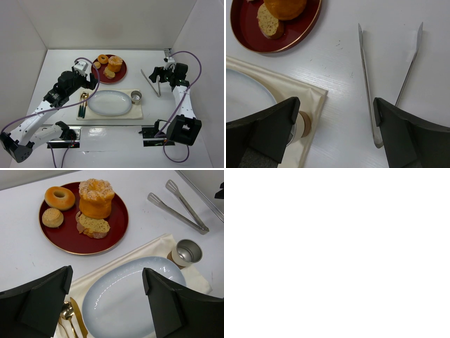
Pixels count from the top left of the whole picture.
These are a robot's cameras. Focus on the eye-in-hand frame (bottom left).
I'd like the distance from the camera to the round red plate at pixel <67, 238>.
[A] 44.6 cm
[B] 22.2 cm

[A] 44.6 cm

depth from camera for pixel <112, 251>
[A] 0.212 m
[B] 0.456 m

[B] 0.456 m

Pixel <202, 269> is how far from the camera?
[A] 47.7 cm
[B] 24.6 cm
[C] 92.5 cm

[A] 47.7 cm

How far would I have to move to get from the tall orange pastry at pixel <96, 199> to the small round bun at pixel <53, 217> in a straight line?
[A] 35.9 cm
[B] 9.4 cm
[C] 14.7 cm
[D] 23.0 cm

[C] 14.7 cm

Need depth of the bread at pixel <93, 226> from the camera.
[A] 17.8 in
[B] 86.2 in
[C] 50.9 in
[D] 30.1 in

[A] 17.8 in

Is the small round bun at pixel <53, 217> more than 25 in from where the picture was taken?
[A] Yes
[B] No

[B] No

